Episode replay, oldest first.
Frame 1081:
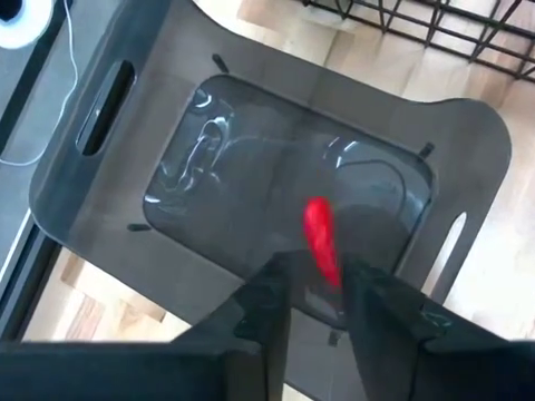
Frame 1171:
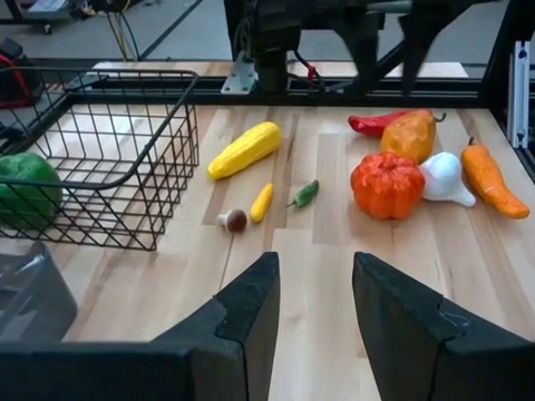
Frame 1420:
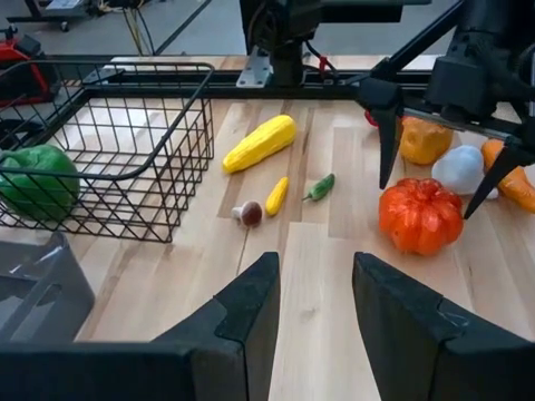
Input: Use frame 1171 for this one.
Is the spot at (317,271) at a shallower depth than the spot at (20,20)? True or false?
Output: true
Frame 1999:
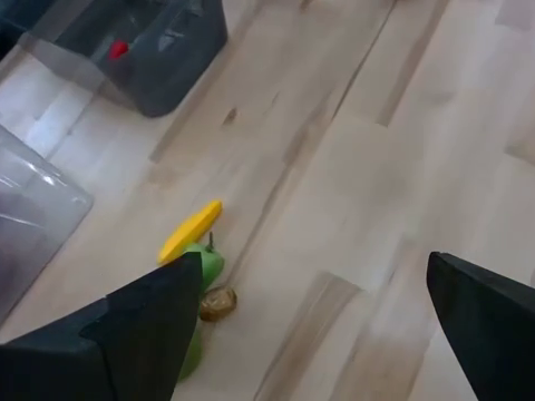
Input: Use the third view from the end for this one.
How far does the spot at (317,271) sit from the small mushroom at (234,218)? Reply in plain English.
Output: Taking depth into account, the small mushroom at (234,218) and the spot at (317,271) are 4.2 inches apart.
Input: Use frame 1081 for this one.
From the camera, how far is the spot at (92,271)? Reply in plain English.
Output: The spot at (92,271) lies at roughly 10.5 inches from the camera.
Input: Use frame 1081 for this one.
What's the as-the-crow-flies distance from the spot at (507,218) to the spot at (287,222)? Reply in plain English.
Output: The direct distance between the spot at (507,218) and the spot at (287,222) works out to 5.2 inches.
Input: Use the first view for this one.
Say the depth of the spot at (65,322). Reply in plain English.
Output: The distance between the camera and the spot at (65,322) comes out to 10.5 inches.
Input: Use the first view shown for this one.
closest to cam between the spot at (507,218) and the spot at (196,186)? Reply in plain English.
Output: Weighing the spot at (507,218) against the spot at (196,186) for camera distance, the nearer is the spot at (507,218).
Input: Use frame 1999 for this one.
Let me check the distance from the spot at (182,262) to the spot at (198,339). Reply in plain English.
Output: Measured point to point, the spot at (182,262) and the spot at (198,339) are 6.8 inches apart.
